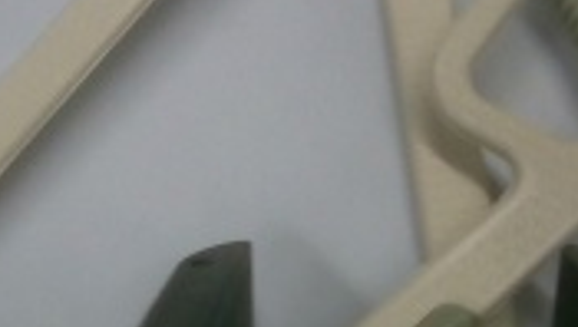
From the viewpoint, the spot at pixel (170, 104) is farther than the spot at pixel (503, 222) by approximately four centimetres.
The direct distance between the spot at pixel (355, 8) and the spot at pixel (61, 100) works out to six centimetres.
In camera coordinates, the spot at pixel (110, 183) has a depth of thirteen centimetres.
Between the spot at pixel (186, 318) and the spot at pixel (61, 100), the greater distance from the camera belongs to the spot at pixel (61, 100).
The 3D distance between the spot at pixel (186, 318) and the spot at pixel (110, 183) comes to five centimetres.
Relative to the camera, the spot at pixel (355, 8) sits at a depth of thirteen centimetres.
The range from the camera to the spot at pixel (487, 173) is twelve centimetres.
